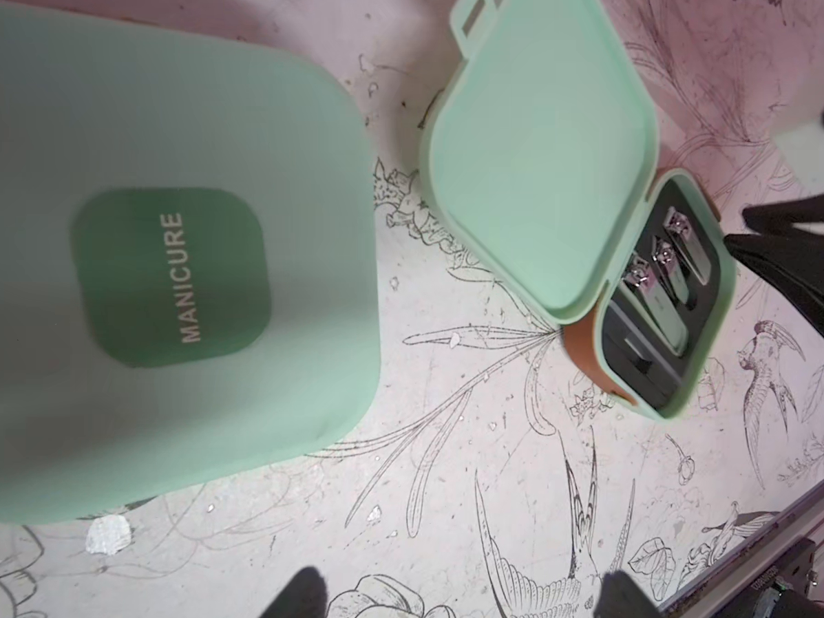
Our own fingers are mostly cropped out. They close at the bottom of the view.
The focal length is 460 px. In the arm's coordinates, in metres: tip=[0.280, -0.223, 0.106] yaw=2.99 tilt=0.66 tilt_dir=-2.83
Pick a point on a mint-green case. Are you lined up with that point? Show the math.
Mint-green case: at (100, 189)
Going straight down, the gripper lands at: (319, 438)
Gap right in the picture ≈ -0.054 m
Gap up in the picture ≈ 0.079 m
Picture right, in the arm's axes = (cos(yaw), sin(yaw)) = (cos(2.99), sin(2.99)) = (-0.989, 0.151)
Picture up, in the arm's axes = (-sin(yaw), cos(yaw)) = (-0.151, -0.989)
Move = gap right × picture right + gap up × picture up = -0.054 × (-0.989, 0.151) + 0.079 × (-0.151, -0.989) = (0.041, -0.086) m
Goal = tip + move = (0.280, -0.223) + (0.041, -0.086) = (0.321, -0.309) m
Length of the move = √(0.041² + (-0.086)²) = 0.095 m
Lined up (within 0.02 m)? 0.095 ≥ 0.02, so no
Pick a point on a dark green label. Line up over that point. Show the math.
Dark green label: at (164, 246)
Going straight down, the gripper lands at: (319, 438)
Gap right in the picture ≈ -0.043 m
Gap up in the picture ≈ 0.066 m
Picture right, in the arm's axes = (cos(yaw), sin(yaw)) = (cos(2.99), sin(2.99)) = (-0.989, 0.151)
Picture up, in the arm's axes = (-sin(yaw), cos(yaw)) = (-0.151, -0.989)
Move = gap right × picture right + gap up × picture up = -0.043 × (-0.989, 0.151) + 0.066 × (-0.151, -0.989) = (0.033, -0.072) m
Goal = tip + move = (0.280, -0.223) + (0.033, -0.072) = (0.313, -0.295) m
Length of the move = √(0.033² + (-0.072)²) = 0.079 m
Lined up before the move (within 0.02 m)? 0.079 ≥ 0.02, so no
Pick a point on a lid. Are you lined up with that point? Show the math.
Lid: at (541, 134)
Going straight down, the gripper lands at: (319, 438)
Gap right in the picture ≈ 0.089 m
Gap up in the picture ≈ 0.107 m
Picture right, in the arm's axes = (cos(yaw), sin(yaw)) = (cos(2.99), sin(2.99)) = (-0.989, 0.151)
Picture up, in the arm's axes = (-sin(yaw), cos(yaw)) = (-0.151, -0.989)
Move = gap right × picture right + gap up × picture up = 0.089 × (-0.989, 0.151) + 0.107 × (-0.151, -0.989) = (-0.104, -0.092) m
Goal = tip + move = (0.280, -0.223) + (-0.104, -0.092) = (0.176, -0.315) m
Length of the move = √((-0.104)² + (-0.092)²) = 0.139 m
Lined up (within 0.02 m)? 0.139 ≥ 0.02, so no
